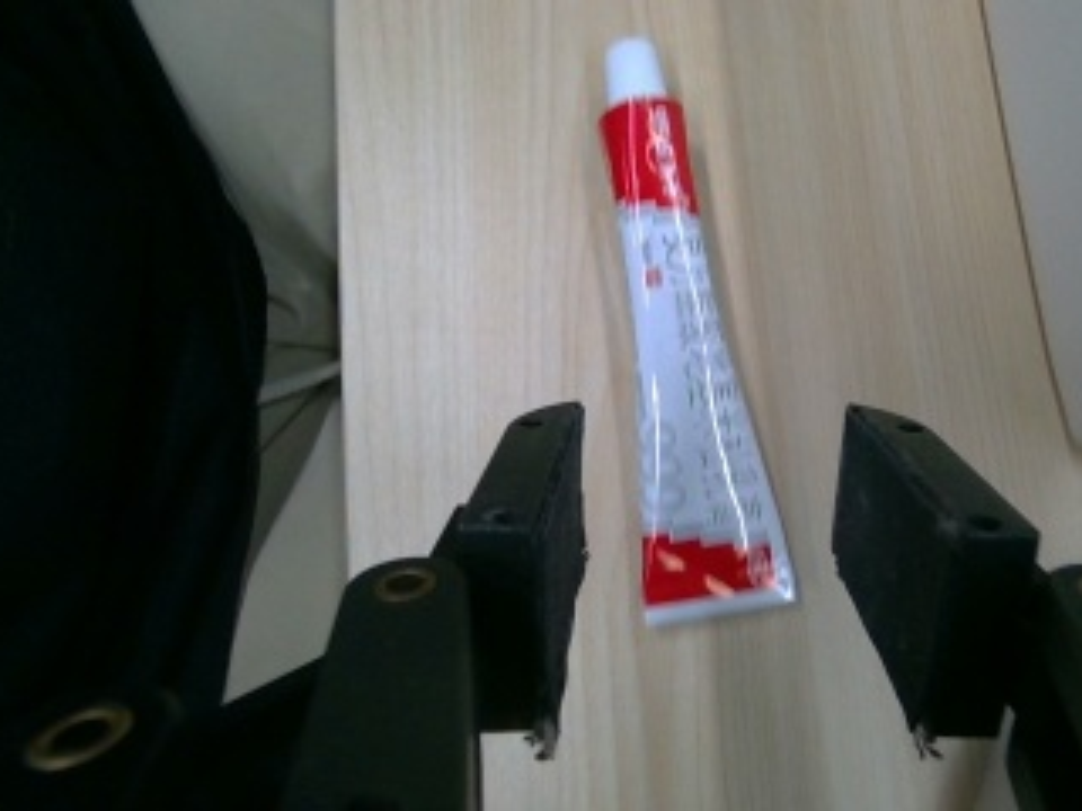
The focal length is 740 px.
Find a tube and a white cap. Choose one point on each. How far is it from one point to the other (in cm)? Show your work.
Tube: at (715, 552), depth ≈ 16.2 cm
White cap: at (630, 59), depth ≈ 17.3 cm
Offset across the image ≈ 11.6 cm
Depth offset = 17.3 - 16.2 = 1.1 cm
Distance = sqrt(offset across the image^2 + depth offset^2) = sqrt(11.6^2 + 1.1^2) = 11.7 cm
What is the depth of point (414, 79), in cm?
19.5
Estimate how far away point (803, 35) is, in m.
0.193
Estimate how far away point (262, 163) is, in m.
0.286
